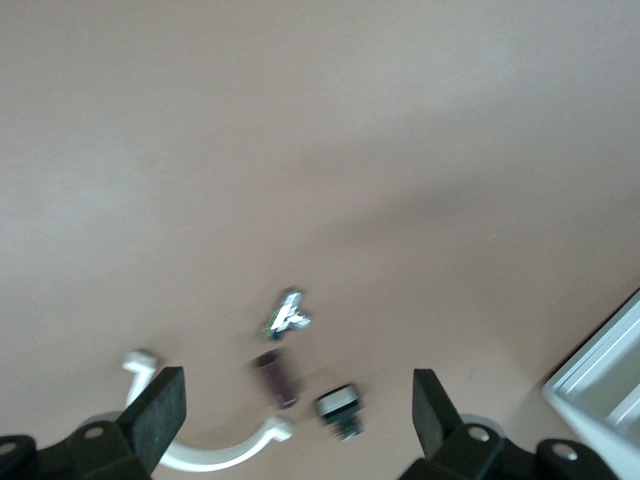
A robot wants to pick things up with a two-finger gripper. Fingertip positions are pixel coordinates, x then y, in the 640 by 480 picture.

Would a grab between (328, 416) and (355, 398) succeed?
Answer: No

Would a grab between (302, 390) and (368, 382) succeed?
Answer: No

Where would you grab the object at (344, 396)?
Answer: [[311, 428], [371, 386]]

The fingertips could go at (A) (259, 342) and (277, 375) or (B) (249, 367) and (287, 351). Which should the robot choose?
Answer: B

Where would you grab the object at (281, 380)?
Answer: [[260, 386], [295, 366]]

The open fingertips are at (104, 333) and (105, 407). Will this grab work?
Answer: No

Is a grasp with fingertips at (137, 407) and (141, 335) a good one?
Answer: Yes

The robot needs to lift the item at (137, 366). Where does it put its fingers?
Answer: [[116, 357], [154, 382]]

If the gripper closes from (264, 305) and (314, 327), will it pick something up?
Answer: Yes

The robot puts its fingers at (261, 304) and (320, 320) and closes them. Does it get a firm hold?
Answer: Yes

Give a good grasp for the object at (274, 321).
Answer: [[268, 304], [312, 326]]

